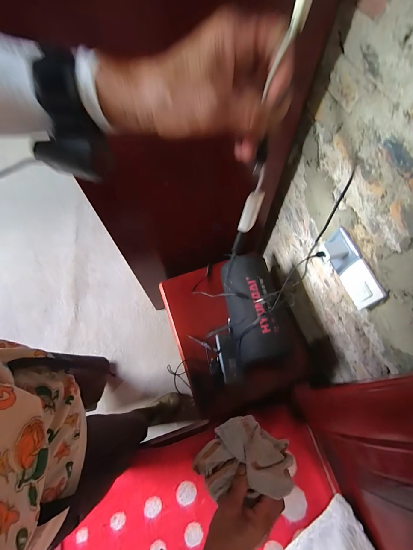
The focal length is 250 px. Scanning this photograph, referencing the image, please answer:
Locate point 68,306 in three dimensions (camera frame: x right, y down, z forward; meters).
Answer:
(-0.747, 0.170, 1.384)

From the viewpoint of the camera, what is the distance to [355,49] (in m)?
0.42

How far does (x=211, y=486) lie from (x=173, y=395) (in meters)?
0.79

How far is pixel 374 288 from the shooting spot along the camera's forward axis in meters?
0.47

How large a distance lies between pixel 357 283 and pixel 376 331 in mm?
127

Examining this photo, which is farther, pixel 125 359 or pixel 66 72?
pixel 125 359

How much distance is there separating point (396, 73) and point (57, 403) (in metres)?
0.69

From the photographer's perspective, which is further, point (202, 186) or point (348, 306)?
point (202, 186)

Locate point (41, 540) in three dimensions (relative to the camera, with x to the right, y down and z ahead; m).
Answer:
(-0.196, 0.317, 0.303)

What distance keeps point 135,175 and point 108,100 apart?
1.795 feet

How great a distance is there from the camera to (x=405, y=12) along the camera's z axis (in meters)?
0.34

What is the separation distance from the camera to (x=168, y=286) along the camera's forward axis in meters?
0.86

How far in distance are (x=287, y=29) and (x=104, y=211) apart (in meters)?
0.70

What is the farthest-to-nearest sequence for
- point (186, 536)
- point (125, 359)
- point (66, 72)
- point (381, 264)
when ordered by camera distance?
point (125, 359) → point (186, 536) → point (381, 264) → point (66, 72)

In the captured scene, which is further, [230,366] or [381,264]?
[230,366]

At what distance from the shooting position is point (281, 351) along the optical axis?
749mm

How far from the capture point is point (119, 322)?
129.2cm

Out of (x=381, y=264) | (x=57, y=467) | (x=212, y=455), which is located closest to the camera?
(x=57, y=467)

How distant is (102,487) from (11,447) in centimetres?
36.6

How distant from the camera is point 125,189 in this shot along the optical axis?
29.24 inches

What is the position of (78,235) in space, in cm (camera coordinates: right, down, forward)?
(-79.6, -24.9, 158.2)

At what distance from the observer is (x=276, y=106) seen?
192 millimetres

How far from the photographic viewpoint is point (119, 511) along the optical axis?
61.2 cm
